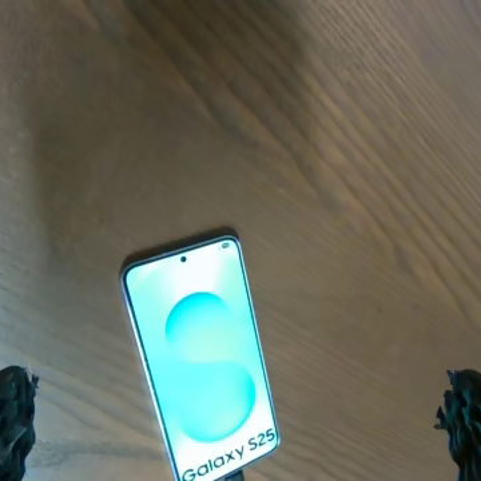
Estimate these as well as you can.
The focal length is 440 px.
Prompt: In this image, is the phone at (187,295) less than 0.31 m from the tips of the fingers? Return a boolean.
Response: true

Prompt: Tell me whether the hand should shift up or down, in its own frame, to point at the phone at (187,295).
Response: down

